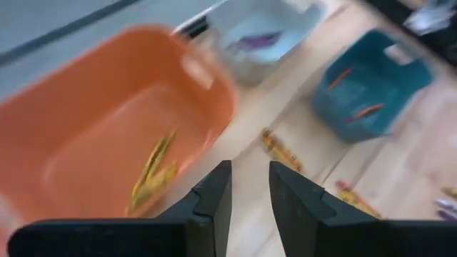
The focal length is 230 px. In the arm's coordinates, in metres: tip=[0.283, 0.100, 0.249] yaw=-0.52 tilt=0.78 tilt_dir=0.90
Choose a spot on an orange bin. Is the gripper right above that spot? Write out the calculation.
Orange bin: pixel (84, 123)
Where the gripper would land: (212, 213)
Error right in the picture: about -0.197 m
Error up in the picture: about 0.122 m
Picture right, in the arm's axes = (cos(yaw), sin(yaw)) = (cos(-0.52), sin(-0.52)) = (0.868, -0.497)
Picture up, in the arm's axes = (-sin(yaw), cos(yaw)) = (0.497, 0.868)
Move = error right * picture right + error up * picture up = -0.197 * (0.868, -0.497) + 0.122 * (0.497, 0.868) = (-0.110, 0.204) m
Goal = tip + move = (0.283, 0.100) + (-0.110, 0.204) = (0.173, 0.304) m
Distance to move = sqrt((-0.110)^2 + 0.204^2) = 0.232 m
Lined up (within 0.02 m)? 0.232 >= 0.02, so no
